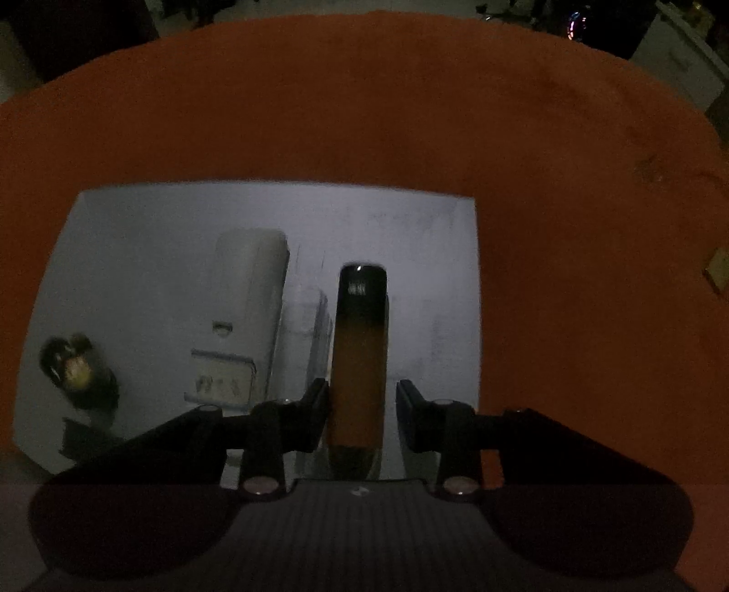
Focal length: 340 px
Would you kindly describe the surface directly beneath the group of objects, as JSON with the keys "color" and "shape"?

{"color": "white or light grey", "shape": "roughly rectangular"}

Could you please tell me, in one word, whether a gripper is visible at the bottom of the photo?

Yes

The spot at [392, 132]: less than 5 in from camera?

no

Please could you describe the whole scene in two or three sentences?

In a dimly lit room, a pale rectangular board or sheet lies on an orange-covered surface. On it are a whitish elongated object, a clear item beside it, an upright-lying brown and black cylinder-like object, and a small dark item with a yellowish spot at the left. A dark two-fingered gripper reaches in from the bottom, near the brown and black object.

